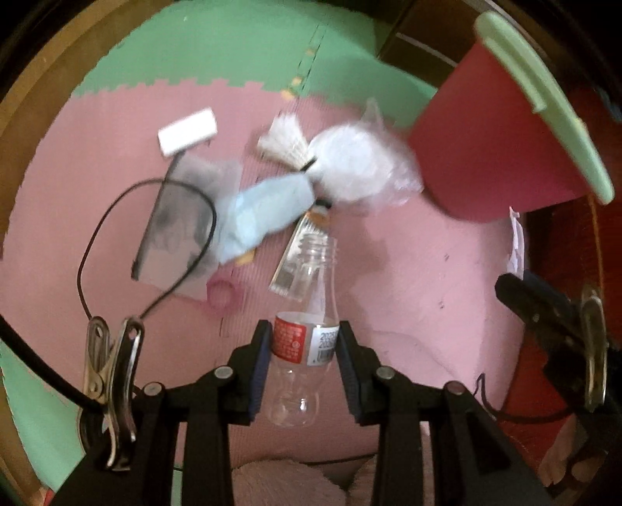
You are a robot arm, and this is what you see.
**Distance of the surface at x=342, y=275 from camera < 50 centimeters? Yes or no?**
yes

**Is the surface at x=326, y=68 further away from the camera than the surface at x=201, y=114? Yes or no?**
yes

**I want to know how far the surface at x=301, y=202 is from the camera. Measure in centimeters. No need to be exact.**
25 centimeters

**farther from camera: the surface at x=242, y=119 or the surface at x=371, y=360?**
the surface at x=242, y=119

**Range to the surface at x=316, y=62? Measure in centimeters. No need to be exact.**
32 centimeters

